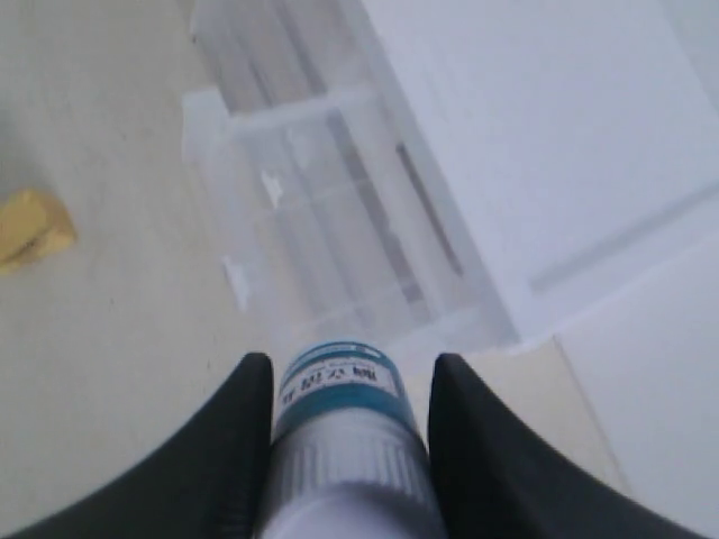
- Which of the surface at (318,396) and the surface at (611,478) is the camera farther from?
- The surface at (611,478).
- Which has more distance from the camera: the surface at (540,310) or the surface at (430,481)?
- The surface at (540,310).
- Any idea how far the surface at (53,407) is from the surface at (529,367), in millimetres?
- Approximately 424 mm.
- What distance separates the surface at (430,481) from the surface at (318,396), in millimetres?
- Approximately 26 mm.
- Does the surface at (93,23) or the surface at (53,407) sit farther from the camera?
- The surface at (93,23).
